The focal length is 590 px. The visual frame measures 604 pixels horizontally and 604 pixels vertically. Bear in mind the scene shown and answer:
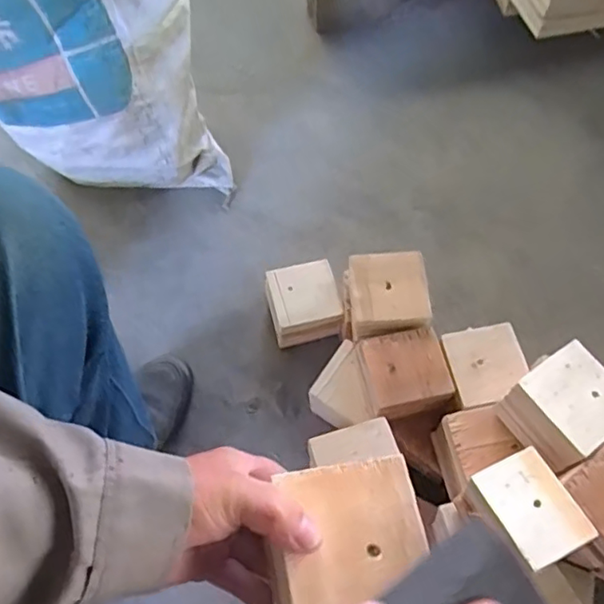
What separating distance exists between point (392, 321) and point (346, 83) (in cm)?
73.4

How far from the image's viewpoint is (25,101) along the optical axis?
32.28 inches

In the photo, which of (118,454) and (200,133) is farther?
(200,133)

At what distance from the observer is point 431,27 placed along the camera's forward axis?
127.7cm

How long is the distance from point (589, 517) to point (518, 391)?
13.1cm

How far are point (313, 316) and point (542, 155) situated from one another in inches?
21.00

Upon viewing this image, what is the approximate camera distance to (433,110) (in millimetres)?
1148

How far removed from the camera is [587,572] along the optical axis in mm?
711

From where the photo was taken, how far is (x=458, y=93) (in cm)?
115.3

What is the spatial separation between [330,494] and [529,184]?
2.664 ft

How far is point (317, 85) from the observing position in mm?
1230

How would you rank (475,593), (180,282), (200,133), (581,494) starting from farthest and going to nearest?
(200,133)
(180,282)
(581,494)
(475,593)

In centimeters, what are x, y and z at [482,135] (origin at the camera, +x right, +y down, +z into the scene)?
(34.7, -32.1, 112.8)

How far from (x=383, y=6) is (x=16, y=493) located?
1.261m

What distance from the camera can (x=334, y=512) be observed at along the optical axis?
364 mm

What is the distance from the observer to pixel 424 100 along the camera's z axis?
1181 mm

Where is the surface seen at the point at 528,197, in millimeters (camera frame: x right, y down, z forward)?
(391, -180, 1011)

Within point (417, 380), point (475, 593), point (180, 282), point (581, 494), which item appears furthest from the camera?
point (180, 282)

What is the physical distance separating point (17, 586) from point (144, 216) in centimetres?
78.0

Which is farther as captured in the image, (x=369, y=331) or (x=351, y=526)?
(x=369, y=331)

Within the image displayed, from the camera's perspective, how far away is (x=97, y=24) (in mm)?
806

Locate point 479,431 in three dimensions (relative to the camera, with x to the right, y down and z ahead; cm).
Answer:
(19.7, 14.3, 64.9)
